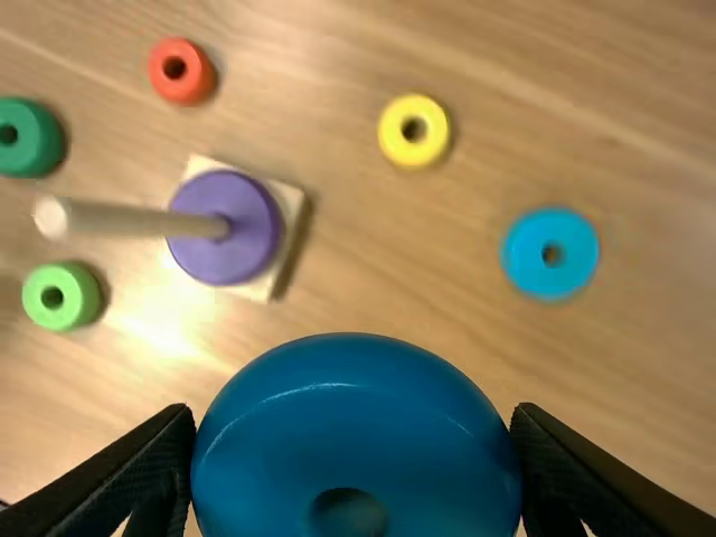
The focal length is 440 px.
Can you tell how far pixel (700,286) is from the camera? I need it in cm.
About 30.1 cm.

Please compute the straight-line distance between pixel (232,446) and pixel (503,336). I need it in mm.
About 268 mm.

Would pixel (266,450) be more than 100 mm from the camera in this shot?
No.

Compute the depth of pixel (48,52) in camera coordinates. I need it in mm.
About 323 mm.

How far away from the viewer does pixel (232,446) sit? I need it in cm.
About 8.1 cm.

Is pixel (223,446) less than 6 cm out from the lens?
No.

